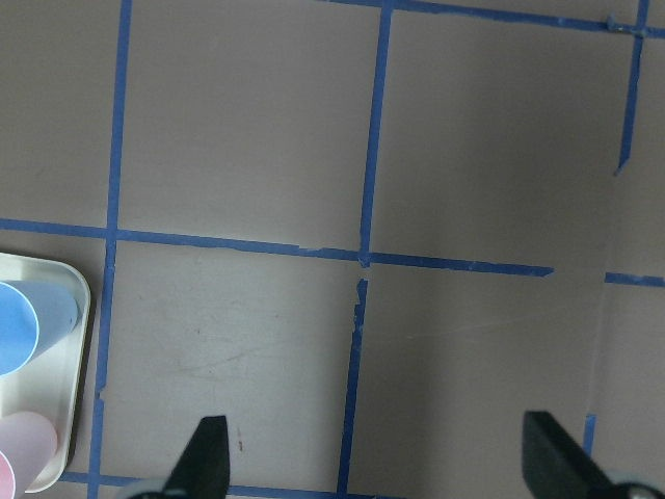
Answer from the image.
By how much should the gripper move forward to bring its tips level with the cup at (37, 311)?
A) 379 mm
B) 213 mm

B

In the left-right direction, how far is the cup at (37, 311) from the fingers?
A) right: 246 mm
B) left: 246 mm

B

